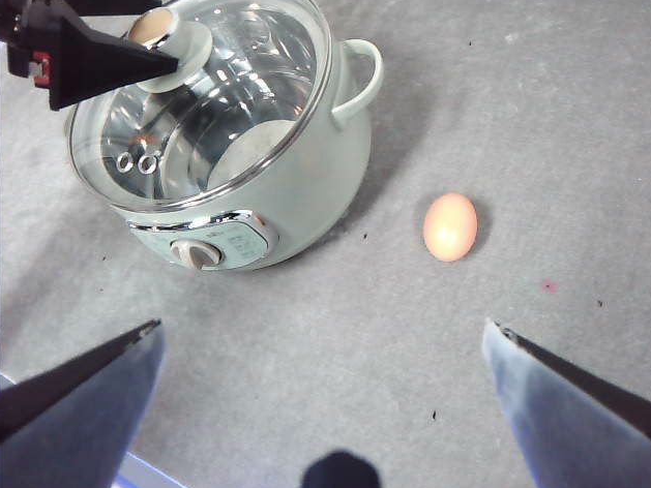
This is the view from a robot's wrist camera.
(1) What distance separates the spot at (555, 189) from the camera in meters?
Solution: 0.390
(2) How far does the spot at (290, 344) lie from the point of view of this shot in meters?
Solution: 0.412
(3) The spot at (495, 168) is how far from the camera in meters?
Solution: 0.417
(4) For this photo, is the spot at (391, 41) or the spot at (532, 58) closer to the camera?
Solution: spot at (532, 58)
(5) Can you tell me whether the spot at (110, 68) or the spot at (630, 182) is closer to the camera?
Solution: spot at (110, 68)
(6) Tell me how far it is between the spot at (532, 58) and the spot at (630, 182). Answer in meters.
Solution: 0.160
